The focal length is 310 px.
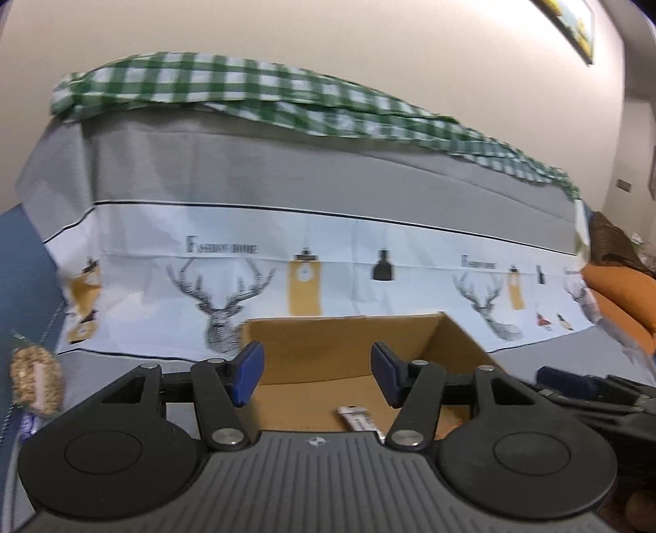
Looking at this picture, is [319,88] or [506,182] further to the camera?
[506,182]

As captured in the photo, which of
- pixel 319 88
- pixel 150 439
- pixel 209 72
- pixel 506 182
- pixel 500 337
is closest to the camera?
pixel 150 439

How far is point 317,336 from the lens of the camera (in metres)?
0.338

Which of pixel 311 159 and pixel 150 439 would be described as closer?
pixel 150 439

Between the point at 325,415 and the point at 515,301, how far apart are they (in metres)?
0.674

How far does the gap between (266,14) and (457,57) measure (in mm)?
556

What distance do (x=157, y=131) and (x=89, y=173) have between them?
135mm

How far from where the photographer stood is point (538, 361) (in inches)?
22.04

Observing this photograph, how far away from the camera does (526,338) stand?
0.644 metres

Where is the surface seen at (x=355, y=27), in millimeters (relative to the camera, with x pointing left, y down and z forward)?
(-72, -593, 586)

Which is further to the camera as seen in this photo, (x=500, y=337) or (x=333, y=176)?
(x=500, y=337)

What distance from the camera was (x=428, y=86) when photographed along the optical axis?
70.4 centimetres

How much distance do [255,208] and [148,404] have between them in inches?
18.92

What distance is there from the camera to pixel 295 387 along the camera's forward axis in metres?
0.359

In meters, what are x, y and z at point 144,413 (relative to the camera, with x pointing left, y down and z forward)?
(0.046, 0.037, 0.061)

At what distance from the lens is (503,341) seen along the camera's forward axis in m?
0.609

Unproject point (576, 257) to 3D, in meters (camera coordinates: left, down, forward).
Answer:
(-1.049, -0.047, 0.973)

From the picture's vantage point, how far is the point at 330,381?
381mm

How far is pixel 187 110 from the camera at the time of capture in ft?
1.403

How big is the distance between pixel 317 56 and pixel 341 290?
1.761 feet

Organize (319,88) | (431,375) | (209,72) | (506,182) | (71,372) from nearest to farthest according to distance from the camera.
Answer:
(431,375) → (71,372) → (209,72) → (319,88) → (506,182)

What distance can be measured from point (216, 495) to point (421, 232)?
660mm

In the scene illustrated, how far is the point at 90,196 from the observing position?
0.368 meters
